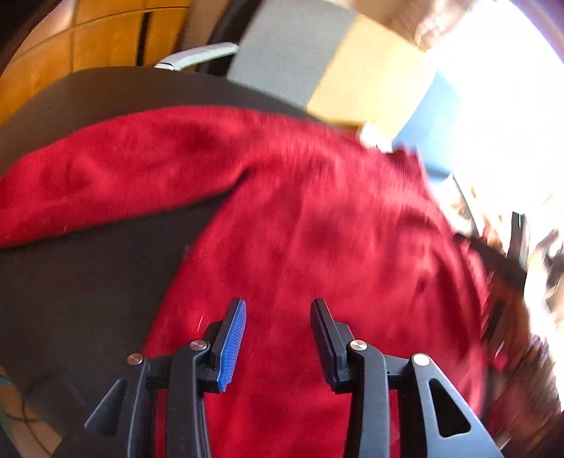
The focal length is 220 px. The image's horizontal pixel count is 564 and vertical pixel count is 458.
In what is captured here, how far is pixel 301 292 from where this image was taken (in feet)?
0.53

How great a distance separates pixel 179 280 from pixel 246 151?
13.5 cm

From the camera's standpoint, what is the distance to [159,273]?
0.14m

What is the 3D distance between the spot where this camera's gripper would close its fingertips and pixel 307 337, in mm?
42

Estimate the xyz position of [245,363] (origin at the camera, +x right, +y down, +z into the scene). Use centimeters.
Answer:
(-2.1, 7.9, 13.0)

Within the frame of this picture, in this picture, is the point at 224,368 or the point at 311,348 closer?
the point at 224,368

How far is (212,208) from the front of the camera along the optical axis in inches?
7.28

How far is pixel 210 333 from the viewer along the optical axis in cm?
8.6

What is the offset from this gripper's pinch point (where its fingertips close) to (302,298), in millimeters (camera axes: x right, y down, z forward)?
(19, 5, 29)

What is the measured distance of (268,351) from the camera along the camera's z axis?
0.449 ft

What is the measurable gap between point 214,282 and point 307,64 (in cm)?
87.8

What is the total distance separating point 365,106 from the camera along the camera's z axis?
2.253ft

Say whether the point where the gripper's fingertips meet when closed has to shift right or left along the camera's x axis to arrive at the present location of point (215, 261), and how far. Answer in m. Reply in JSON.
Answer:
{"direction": "left", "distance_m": 0.045}

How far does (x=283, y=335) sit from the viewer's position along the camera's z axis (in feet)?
0.47

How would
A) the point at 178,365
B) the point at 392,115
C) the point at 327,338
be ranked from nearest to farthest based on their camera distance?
the point at 178,365 < the point at 327,338 < the point at 392,115

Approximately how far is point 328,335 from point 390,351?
0.401 feet

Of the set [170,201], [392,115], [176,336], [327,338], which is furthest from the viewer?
[392,115]

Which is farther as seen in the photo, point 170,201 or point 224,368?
point 170,201

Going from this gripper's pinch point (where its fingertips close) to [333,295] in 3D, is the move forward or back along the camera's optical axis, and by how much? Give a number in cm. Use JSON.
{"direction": "forward", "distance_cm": 3.9}

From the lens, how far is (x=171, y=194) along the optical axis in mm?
168

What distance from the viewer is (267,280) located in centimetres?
15.9

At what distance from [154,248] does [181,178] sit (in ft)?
0.22

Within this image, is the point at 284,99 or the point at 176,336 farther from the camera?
the point at 284,99

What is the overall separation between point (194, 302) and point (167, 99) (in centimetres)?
30.6

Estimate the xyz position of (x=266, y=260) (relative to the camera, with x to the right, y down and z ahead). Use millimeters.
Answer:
(-8, 12, 166)

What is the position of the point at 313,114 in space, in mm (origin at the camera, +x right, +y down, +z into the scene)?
(68, -247, 355)

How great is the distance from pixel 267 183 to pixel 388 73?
0.83m
